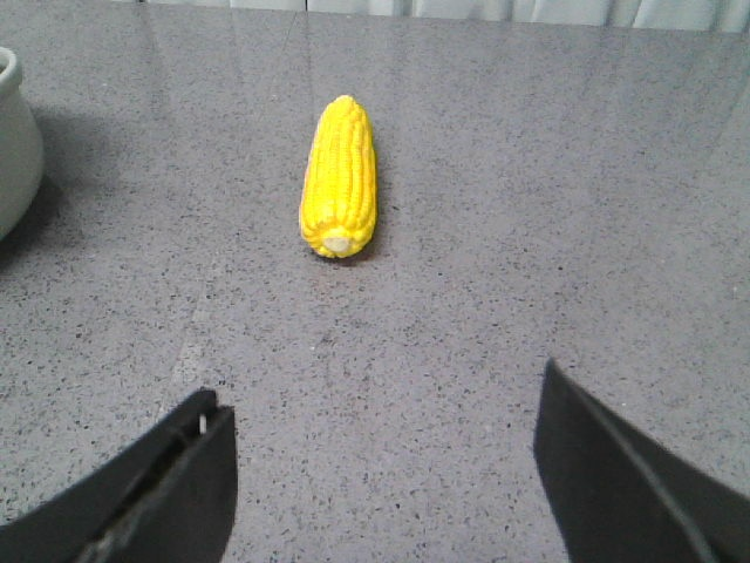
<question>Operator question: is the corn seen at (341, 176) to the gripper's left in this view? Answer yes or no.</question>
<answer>yes</answer>
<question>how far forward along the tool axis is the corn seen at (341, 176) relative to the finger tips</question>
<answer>0.29m</answer>
